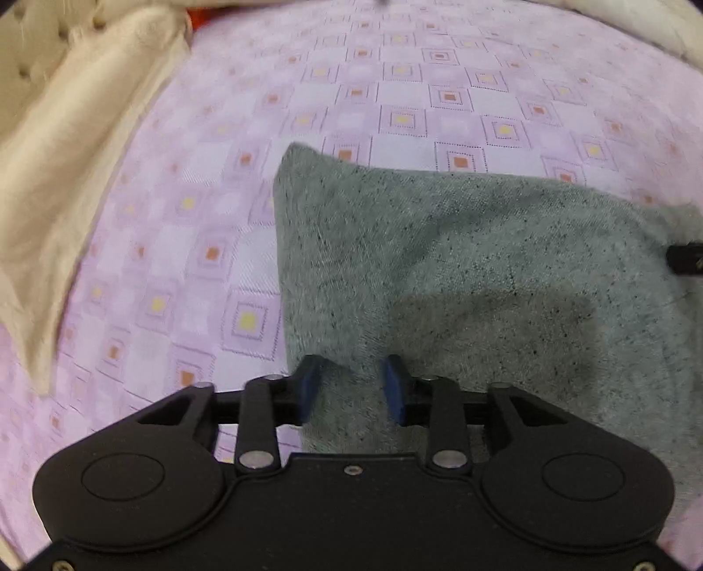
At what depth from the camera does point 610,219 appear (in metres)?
0.146

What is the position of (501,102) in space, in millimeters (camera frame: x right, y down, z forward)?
(113, -148, 204)

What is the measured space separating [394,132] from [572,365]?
0.181 m

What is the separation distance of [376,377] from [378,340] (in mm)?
17

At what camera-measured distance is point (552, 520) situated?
3.9 centimetres

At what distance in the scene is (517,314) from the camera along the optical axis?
142mm

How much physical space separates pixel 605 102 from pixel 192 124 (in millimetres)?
375

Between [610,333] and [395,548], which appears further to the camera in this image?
[610,333]

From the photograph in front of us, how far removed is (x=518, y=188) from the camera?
0.159 m

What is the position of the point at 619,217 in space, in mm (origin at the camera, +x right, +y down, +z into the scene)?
(158, -47, 145)

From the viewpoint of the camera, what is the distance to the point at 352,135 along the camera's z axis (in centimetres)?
21.0

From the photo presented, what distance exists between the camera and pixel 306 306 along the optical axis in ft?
0.495

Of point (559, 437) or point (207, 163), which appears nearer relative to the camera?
point (559, 437)

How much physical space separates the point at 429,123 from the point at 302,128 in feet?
0.303

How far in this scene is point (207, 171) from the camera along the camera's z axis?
220 mm

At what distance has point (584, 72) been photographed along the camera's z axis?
0.204 metres

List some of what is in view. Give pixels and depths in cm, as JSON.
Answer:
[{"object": "grey flecked pants", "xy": [462, 272], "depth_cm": 15.1}, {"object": "pink patterned bedsheet", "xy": [211, 185], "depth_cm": 21.5}]

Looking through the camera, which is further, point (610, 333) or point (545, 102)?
point (545, 102)
